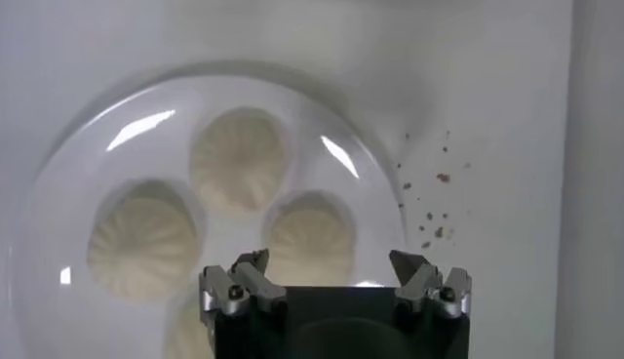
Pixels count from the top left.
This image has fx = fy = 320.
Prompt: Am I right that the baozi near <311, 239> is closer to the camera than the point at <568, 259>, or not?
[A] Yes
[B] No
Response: [A]

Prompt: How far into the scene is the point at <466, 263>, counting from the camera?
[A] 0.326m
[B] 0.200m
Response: [A]

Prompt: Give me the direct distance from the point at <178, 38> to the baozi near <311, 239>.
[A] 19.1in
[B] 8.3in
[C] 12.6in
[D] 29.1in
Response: [B]

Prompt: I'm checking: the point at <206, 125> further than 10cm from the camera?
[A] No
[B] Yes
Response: [B]

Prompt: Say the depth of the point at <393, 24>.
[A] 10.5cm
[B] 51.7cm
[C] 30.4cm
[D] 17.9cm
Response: [C]

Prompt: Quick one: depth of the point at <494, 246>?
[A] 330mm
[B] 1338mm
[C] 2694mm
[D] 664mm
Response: [A]

